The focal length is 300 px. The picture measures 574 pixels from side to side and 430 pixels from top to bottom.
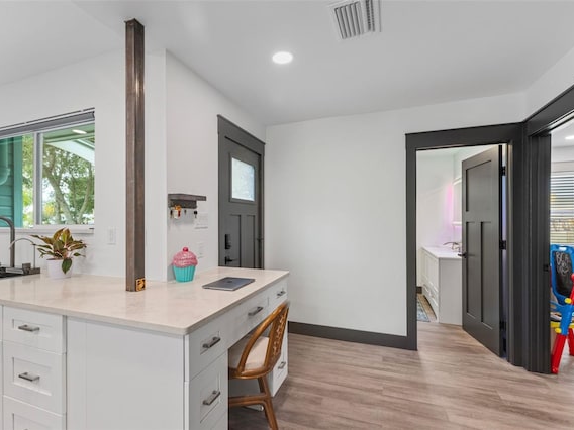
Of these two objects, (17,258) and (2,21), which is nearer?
(2,21)

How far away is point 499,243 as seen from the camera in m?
2.95

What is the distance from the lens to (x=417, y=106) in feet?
10.2

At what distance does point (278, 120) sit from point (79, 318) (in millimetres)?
2801

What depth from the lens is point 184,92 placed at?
2171 millimetres

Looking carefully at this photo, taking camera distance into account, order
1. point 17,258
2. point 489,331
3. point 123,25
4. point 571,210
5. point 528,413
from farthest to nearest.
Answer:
1. point 571,210
2. point 489,331
3. point 17,258
4. point 528,413
5. point 123,25

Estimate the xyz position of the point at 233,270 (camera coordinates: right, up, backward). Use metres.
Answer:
(-0.44, -0.45, -2.45)

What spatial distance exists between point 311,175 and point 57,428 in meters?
2.92

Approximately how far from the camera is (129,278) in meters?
1.71

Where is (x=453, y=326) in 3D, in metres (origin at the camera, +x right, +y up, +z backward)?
(2.05, -1.38, -3.83)

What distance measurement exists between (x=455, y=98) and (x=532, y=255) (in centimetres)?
156

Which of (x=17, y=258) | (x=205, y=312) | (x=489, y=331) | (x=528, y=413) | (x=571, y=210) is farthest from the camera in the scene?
(x=571, y=210)

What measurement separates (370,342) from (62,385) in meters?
2.73

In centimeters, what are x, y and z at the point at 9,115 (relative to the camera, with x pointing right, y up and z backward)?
(-240, 86, -249)

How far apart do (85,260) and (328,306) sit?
241cm

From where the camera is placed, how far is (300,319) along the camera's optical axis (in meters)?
3.50

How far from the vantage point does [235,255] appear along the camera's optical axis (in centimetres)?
296

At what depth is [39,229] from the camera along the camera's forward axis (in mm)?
2396

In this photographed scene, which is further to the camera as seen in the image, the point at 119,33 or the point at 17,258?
the point at 17,258

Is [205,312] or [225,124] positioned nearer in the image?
[205,312]

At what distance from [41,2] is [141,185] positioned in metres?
1.12

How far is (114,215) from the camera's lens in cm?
209

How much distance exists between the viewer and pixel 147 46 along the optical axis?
1961mm
